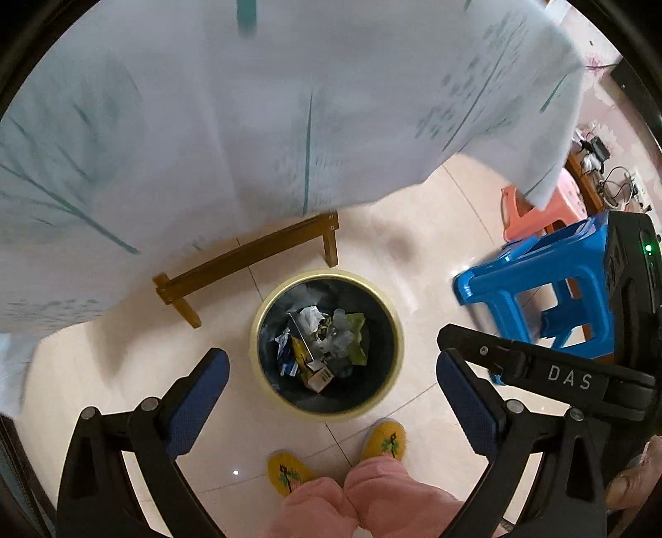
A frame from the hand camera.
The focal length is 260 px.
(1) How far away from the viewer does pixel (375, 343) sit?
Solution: 46.7 cm.
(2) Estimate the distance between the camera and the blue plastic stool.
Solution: 44.0 cm.
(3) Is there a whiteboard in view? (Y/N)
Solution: N.
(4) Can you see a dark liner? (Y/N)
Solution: Y.
